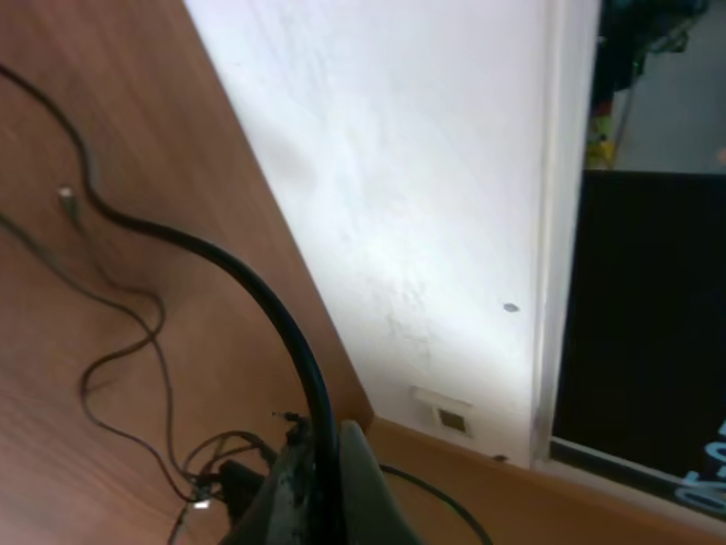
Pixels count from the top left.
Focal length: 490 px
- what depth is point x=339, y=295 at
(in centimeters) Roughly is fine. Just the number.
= 84
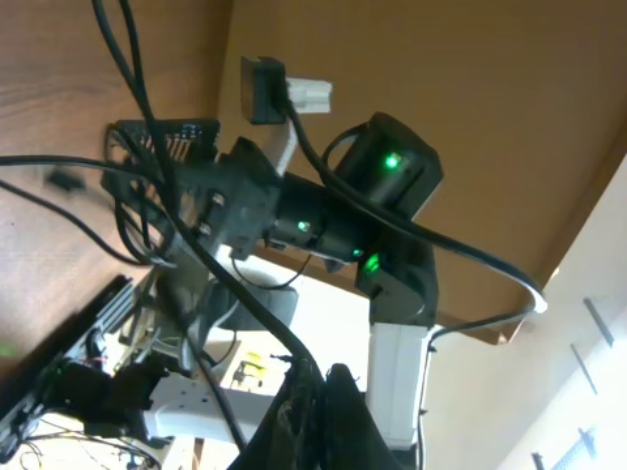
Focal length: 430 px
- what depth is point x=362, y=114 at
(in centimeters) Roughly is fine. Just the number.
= 85
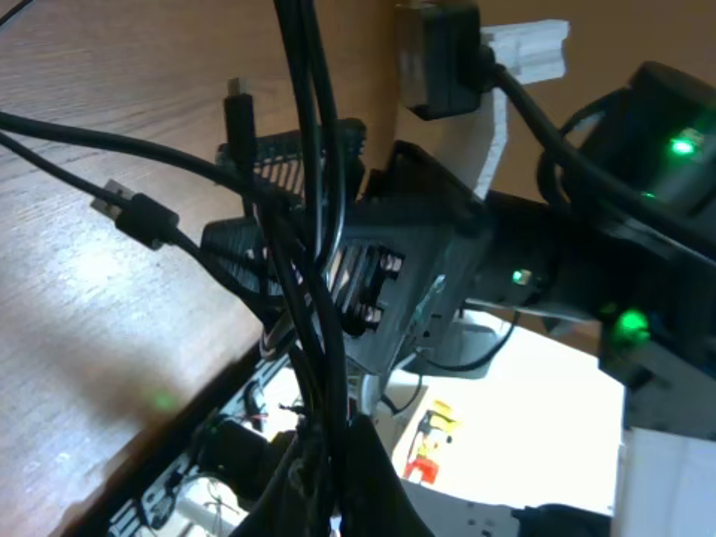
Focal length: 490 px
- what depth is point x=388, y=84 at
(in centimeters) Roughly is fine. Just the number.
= 76
